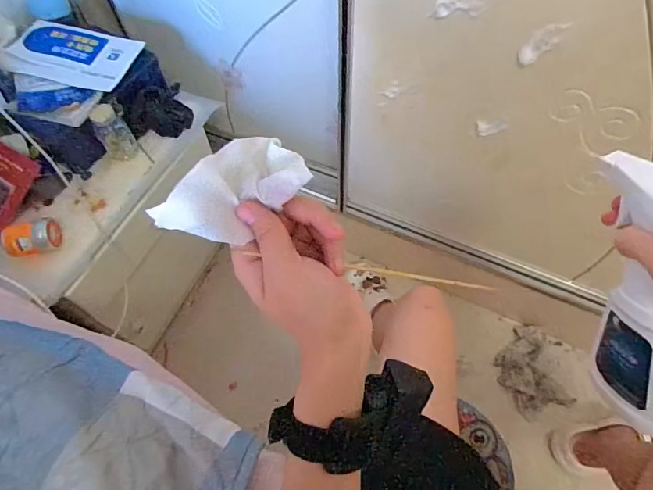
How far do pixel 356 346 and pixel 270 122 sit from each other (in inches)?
30.52

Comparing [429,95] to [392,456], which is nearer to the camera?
[392,456]

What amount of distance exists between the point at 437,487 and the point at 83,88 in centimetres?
75.2

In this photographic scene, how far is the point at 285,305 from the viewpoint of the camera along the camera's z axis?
0.834 ft

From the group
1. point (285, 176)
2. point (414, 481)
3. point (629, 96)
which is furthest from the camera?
point (629, 96)

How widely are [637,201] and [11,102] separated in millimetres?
854

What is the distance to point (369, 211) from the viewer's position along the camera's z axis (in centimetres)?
97.7

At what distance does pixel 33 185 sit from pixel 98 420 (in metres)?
0.452

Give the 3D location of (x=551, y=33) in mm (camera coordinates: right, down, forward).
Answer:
(254, -242, 510)

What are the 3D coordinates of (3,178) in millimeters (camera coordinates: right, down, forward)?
(-517, -108, 697)

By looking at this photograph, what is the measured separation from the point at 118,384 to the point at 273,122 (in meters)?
0.635

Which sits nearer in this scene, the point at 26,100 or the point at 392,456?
the point at 392,456

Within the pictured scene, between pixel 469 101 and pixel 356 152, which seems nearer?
pixel 469 101

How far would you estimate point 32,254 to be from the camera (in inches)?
25.94

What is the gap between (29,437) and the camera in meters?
0.421

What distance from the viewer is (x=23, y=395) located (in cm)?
44.1

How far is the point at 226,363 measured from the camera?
105.6 cm

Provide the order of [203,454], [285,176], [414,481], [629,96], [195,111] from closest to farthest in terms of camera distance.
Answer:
[285,176] < [414,481] < [203,454] < [629,96] < [195,111]

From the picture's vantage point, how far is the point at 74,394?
1.494ft

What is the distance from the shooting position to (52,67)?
0.740 m

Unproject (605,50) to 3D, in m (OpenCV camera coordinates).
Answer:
(0.316, -0.223, 0.513)

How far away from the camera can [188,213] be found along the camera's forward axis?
10.18 inches

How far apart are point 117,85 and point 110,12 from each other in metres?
0.271
